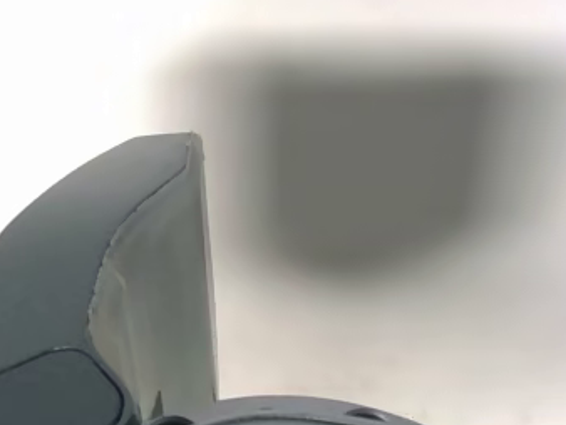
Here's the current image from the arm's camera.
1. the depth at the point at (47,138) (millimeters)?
About 219 millimeters.
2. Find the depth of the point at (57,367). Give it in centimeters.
Maybe 6.9 centimeters.
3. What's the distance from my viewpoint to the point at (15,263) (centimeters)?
Somewhere near 8.2 centimeters.
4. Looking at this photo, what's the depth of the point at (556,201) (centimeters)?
I'd say 24.8 centimeters.
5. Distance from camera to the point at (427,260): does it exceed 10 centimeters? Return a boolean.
True
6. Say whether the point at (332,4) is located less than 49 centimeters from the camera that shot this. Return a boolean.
True
